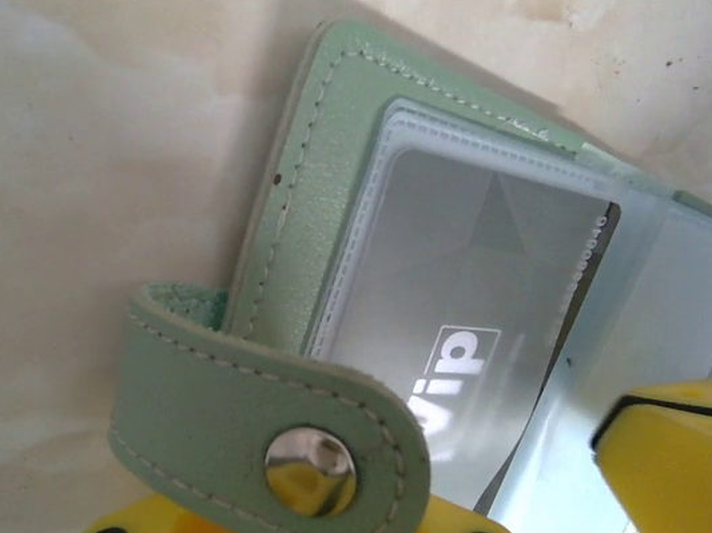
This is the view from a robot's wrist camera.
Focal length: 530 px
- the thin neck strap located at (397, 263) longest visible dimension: Thin neck strap not visible
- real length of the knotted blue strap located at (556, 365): Not visible
- snap strap position in the image: (237, 414)
